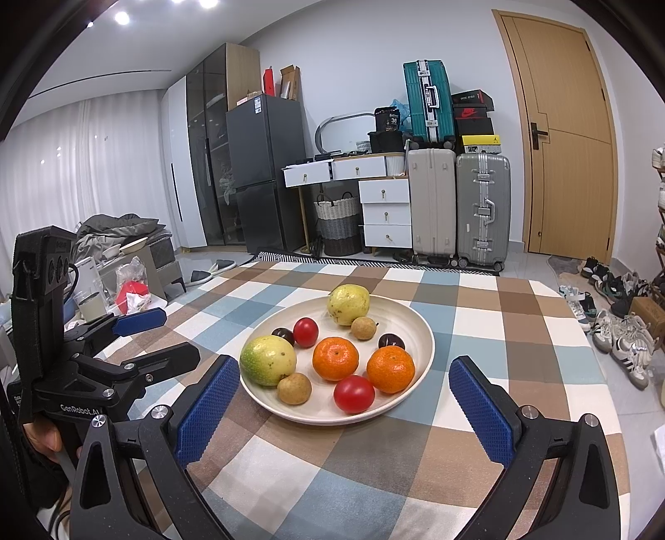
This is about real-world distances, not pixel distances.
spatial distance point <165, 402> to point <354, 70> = 2.60 m
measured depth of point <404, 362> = 0.22 m
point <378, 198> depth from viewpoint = 1.80 m
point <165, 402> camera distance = 0.22 m
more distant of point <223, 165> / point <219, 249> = point <219, 249>
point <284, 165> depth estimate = 2.10 m
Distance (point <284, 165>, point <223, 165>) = 0.87 m
